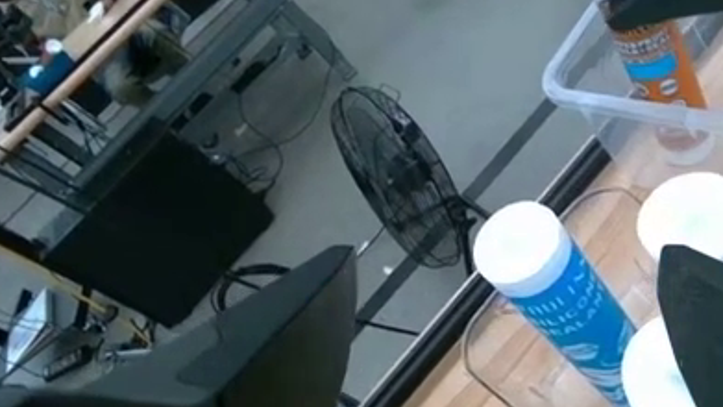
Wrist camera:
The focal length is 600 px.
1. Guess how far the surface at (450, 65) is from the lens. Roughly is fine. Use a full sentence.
The picture puts the surface at (450, 65) at a depth of 2.5 m.
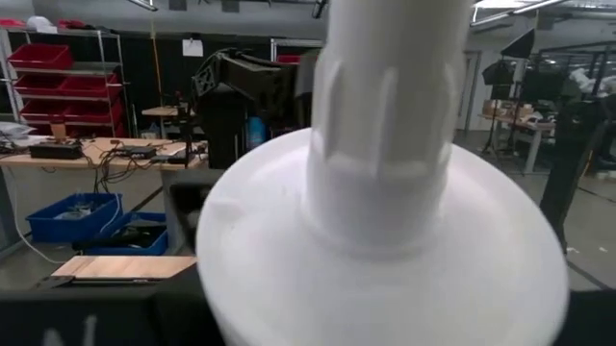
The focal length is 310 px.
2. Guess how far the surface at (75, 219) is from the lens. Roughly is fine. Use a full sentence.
The picture puts the surface at (75, 219) at a depth of 2.3 m.
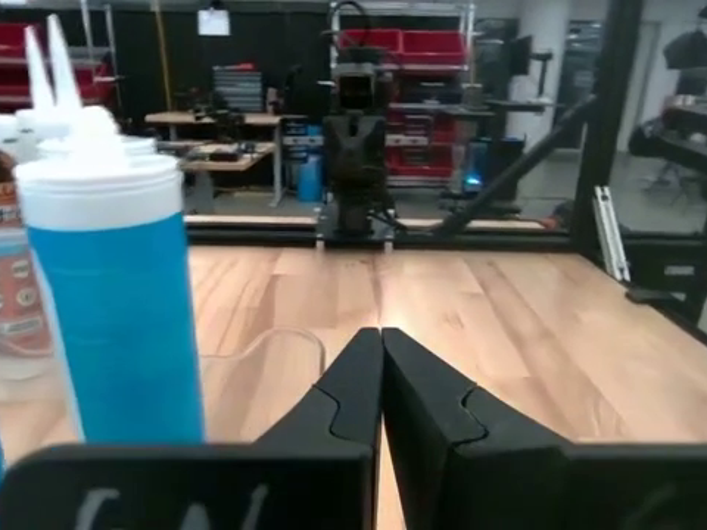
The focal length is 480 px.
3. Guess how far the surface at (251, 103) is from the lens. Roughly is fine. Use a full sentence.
The picture puts the surface at (251, 103) at a depth of 5.0 m.
